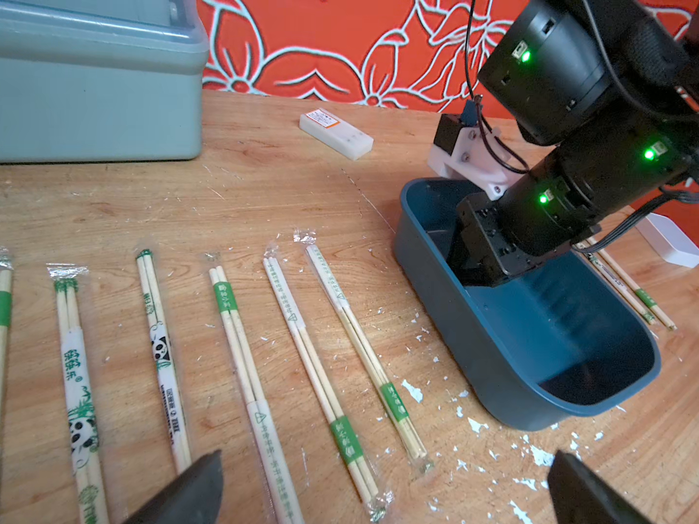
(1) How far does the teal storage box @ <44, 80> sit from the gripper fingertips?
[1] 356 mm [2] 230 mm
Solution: 1
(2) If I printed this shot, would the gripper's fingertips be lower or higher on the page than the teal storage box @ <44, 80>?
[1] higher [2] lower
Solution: 2
